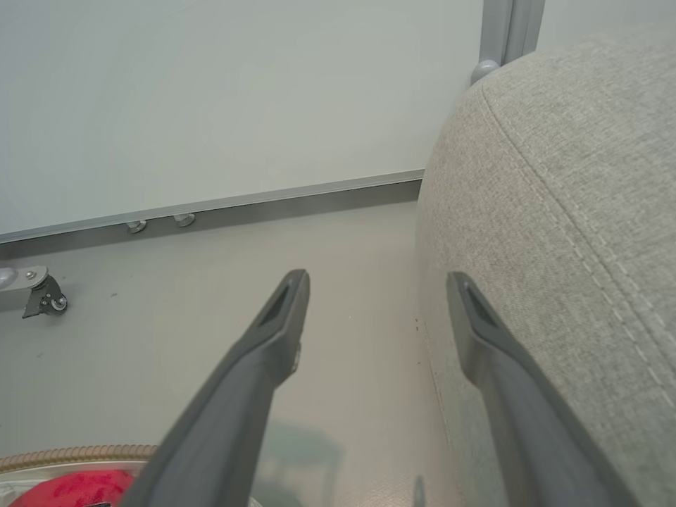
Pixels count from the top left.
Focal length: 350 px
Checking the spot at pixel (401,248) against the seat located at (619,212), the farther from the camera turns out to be the spot at pixel (401,248).
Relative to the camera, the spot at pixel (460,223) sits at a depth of 191 millimetres.
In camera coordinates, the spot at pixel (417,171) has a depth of 614 millimetres.
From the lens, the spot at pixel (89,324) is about 635 millimetres away.
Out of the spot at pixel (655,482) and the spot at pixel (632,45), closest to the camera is the spot at pixel (655,482).
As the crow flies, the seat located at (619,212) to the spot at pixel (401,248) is 504 millimetres.
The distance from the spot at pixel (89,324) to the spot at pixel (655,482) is 767 millimetres.
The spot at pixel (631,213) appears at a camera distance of 113 millimetres.
